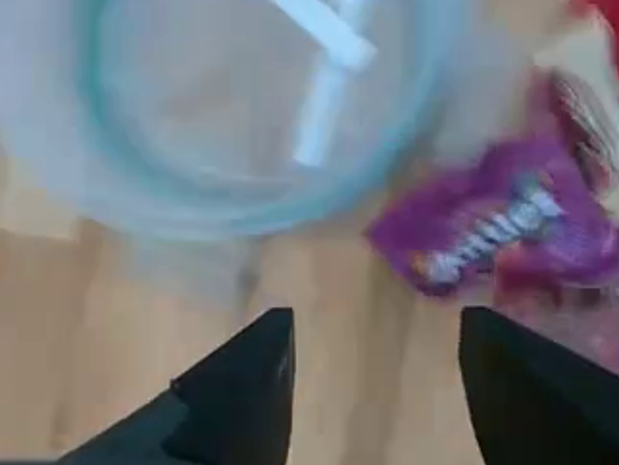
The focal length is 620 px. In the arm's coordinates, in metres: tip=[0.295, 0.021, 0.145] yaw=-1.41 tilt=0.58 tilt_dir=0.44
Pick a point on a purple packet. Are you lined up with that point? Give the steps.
Purple packet: at (504, 218)
Spot straight below the gripper: (421, 350)
Gap right in the image ≈ 0.033 m
Gap up in the image ≈ 0.047 m
Image right, in the arm's axes = (cos(yaw), sin(yaw)) = (cos(-1.41), sin(-1.41)) = (0.160, -0.987)
Image up, in the arm's axes = (-sin(yaw), cos(yaw)) = (0.987, 0.160)
Move = gap right × image right + gap up × image up = 0.033 × (0.160, -0.987) + 0.047 × (0.987, 0.160) = (0.052, -0.025) m
New position = tip + move = (0.295, 0.021) + (0.052, -0.025) = (0.347, -0.004) m
Distance to move = √(0.052² + (-0.025)²) = 0.058 m
Lined up (within 0.02 m)? 0.058 ≥ 0.02, so no
